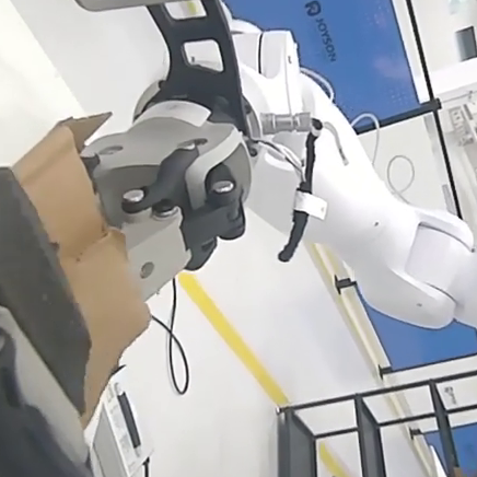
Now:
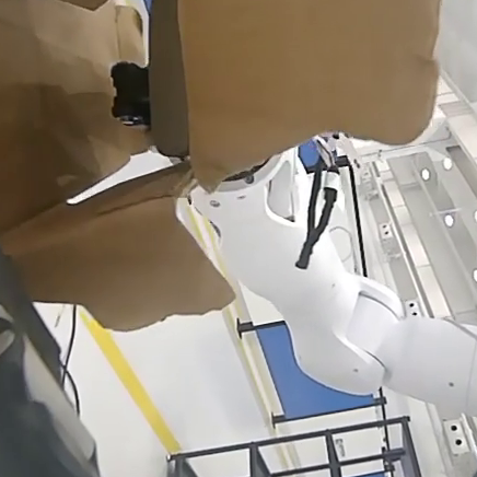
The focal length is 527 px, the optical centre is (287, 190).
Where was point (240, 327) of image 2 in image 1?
[338, 283]
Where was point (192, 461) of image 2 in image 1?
[300, 413]
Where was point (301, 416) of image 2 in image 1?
[408, 366]
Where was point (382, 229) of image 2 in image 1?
out of view
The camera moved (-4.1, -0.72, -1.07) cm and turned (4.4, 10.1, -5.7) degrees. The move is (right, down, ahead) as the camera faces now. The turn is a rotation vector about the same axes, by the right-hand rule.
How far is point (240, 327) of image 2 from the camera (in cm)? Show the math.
In image 1: (338, 283)
Lens distortion: small
Corrected for the turn = (338, 283) rotated by (-4.4, -10.1, 5.7) degrees = (233, 325)
Disparity in x = 233 - 240 = -7 px, too small to triangulate
Depth by eye ≈ 407.0 cm
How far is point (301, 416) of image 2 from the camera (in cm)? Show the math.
In image 1: (408, 366)
Lens distortion: small
Corrected for the turn = (408, 366) rotated by (-4.4, -10.1, 5.7) degrees = (295, 415)
Disparity in x = 295 - 301 = -6 px, too small to triangulate
Depth by eye ≈ 399.3 cm
